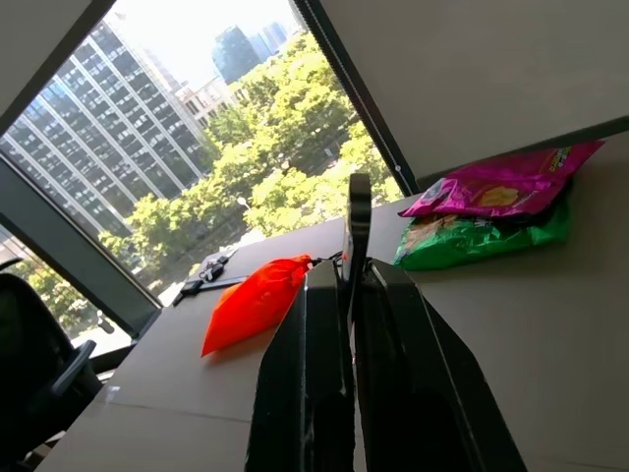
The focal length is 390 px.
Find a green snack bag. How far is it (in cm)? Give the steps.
Location: (437, 241)
Endpoints: (398, 247), (568, 221)
Apparent size = sqrt((568 - 398)**2 + (247 - 221)**2) = 172 px
Real size ~ 17.9 cm
Distance = focal length * real size / apparent size = 390 * 17.9 / 172 = 40.6 cm
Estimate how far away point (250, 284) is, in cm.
54.3
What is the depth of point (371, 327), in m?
0.07
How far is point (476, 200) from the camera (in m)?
0.44
